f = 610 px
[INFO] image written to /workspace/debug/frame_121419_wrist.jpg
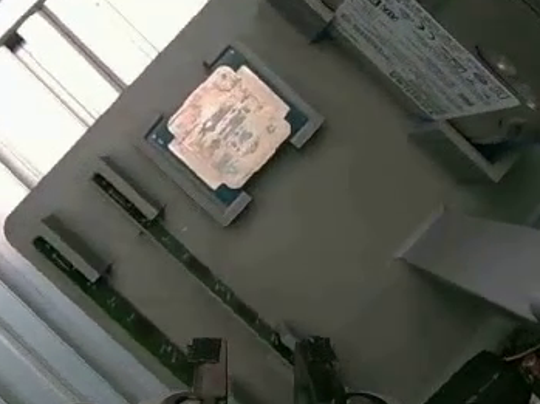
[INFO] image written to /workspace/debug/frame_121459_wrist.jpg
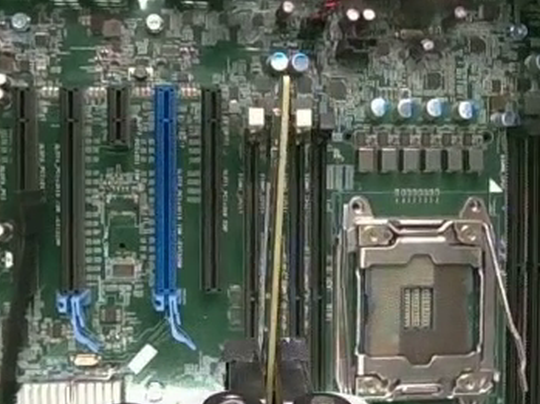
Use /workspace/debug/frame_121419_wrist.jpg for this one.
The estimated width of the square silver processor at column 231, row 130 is 4.9 cm.
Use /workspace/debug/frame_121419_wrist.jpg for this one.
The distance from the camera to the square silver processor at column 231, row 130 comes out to 26.3 cm.
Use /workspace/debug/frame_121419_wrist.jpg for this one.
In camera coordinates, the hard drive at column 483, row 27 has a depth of 16.5 cm.
